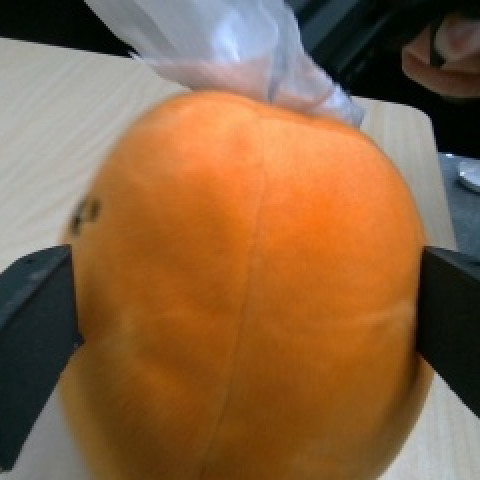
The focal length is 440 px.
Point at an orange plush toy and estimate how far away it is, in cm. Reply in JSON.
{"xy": [249, 375], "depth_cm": 7.7}
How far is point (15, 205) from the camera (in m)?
0.274
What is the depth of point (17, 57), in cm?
45.2
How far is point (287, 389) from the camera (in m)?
0.078
